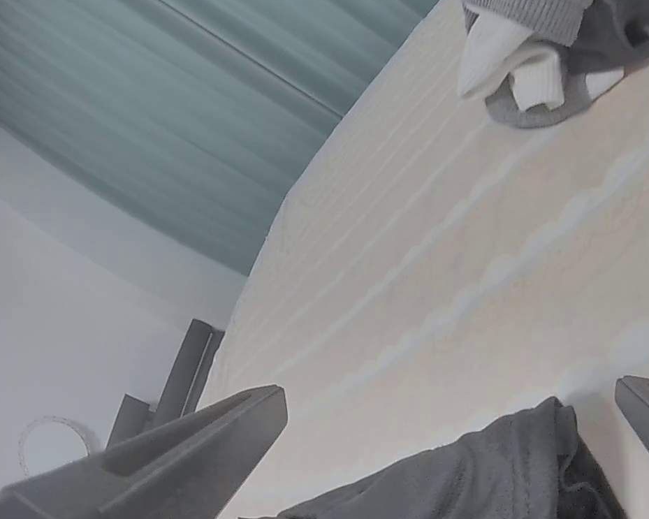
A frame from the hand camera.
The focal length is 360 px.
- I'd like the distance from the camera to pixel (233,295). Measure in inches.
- 108.1 inches
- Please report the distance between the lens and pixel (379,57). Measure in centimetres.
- 136.1 centimetres
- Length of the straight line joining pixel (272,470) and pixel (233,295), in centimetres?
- 244.3 centimetres
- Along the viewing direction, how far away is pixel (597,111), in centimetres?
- 15.3 centimetres
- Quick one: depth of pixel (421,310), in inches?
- 9.7 inches
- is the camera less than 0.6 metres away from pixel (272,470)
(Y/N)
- Y
